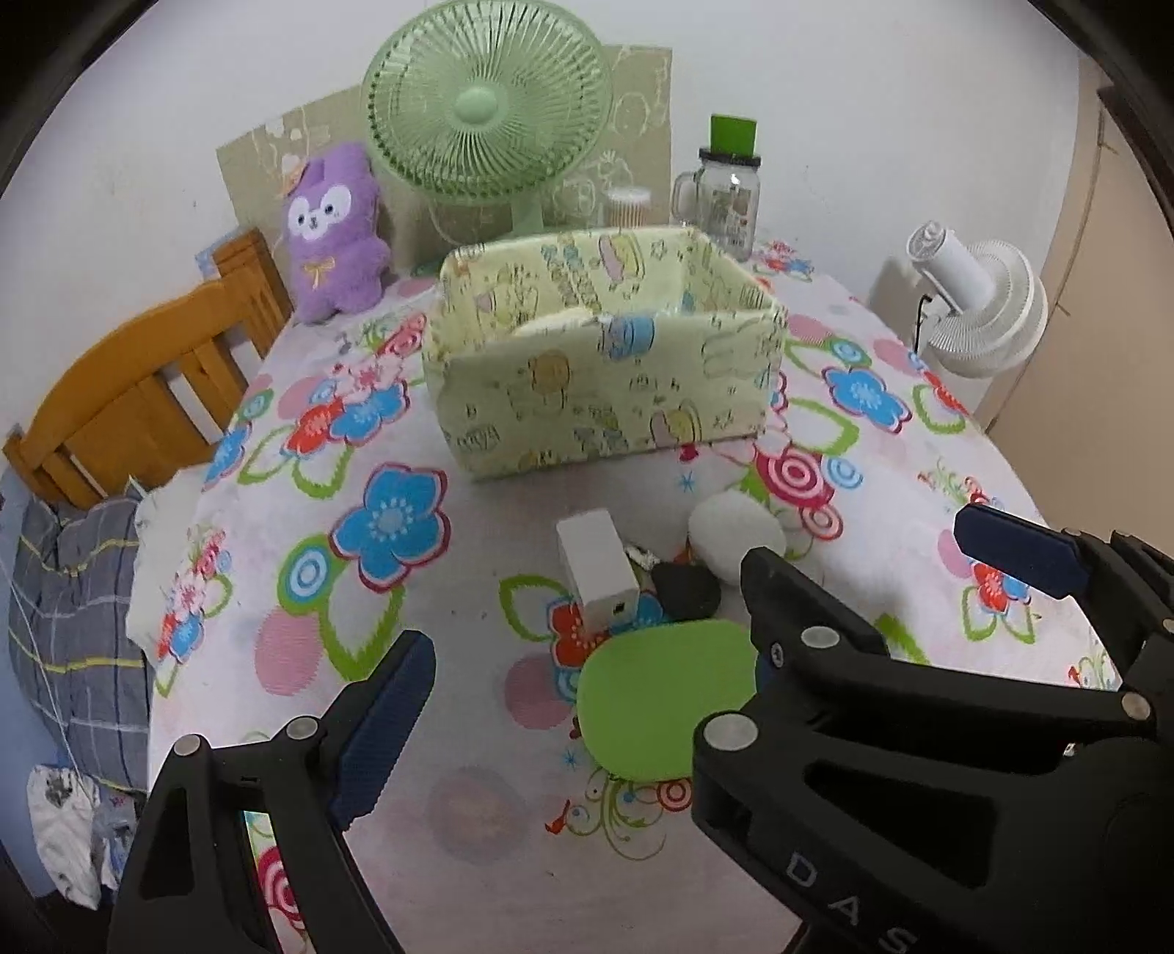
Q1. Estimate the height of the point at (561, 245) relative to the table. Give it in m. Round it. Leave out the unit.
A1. 0.09

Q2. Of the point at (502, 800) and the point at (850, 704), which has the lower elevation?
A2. point at (502, 800)

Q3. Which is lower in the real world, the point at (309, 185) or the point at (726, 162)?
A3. point at (726, 162)

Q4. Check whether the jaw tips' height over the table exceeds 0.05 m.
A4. Yes

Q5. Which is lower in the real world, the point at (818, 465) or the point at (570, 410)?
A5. point at (818, 465)

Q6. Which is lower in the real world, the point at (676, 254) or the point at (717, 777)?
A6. point at (676, 254)

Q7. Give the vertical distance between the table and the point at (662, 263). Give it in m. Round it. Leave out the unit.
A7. 0.07

